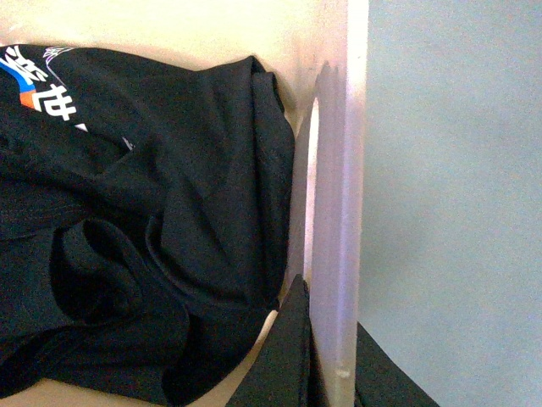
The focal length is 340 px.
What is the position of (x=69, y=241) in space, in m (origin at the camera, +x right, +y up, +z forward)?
(-0.132, -0.022, 0.218)

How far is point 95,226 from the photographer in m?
0.22

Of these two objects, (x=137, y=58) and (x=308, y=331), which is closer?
(x=308, y=331)

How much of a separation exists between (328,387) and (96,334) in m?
0.22

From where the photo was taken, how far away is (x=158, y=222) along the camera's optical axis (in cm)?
22.5

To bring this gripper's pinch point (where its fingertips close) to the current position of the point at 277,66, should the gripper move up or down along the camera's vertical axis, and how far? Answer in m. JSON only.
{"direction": "up", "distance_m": 0.106}

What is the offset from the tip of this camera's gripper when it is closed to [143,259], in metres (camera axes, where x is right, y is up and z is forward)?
(-0.092, -0.011, 0.121)

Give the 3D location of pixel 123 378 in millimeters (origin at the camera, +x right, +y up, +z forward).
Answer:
(-100, -116, 226)

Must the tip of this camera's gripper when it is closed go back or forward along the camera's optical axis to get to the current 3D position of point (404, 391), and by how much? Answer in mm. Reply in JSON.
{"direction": "back", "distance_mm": 39}

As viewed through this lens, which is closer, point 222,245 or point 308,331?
point 308,331

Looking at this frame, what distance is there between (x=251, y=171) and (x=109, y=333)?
0.15 m

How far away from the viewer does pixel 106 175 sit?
0.22 metres

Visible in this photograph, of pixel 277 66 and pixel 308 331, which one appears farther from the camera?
pixel 277 66

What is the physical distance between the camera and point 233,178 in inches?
7.85

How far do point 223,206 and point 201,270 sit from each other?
4.1 cm

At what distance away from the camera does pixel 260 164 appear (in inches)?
7.92

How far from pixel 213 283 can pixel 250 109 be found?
10.8 centimetres

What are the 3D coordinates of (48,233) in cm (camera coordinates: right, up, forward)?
(-14.8, -1.7, 22.3)

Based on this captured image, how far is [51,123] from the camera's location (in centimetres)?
23.6

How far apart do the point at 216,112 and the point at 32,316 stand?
0.17 meters

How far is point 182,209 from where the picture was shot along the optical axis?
0.680 feet

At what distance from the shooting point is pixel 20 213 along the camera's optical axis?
0.23 metres

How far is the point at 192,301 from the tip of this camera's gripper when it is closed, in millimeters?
131

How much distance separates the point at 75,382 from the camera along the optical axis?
0.751ft

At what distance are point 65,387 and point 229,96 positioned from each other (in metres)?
0.22
